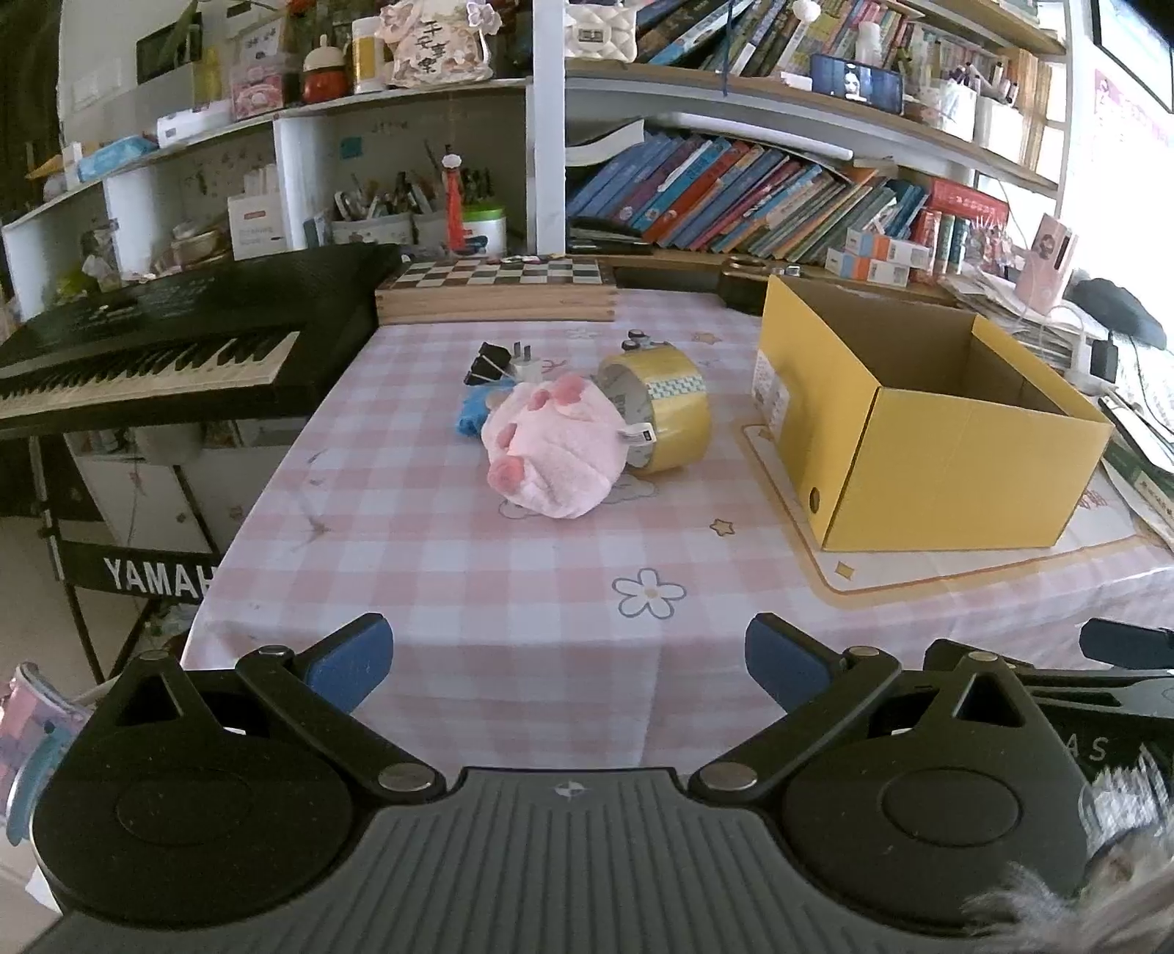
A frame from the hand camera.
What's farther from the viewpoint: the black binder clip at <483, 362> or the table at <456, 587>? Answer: The black binder clip.
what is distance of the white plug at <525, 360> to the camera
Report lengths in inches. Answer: 18.5 inches.
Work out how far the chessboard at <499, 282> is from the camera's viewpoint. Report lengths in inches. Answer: 23.9 inches.
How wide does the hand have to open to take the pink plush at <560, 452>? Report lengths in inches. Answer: 3.5 inches.
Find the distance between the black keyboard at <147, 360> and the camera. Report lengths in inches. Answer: 21.6 inches.
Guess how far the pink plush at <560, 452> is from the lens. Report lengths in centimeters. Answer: 30.9 centimeters.
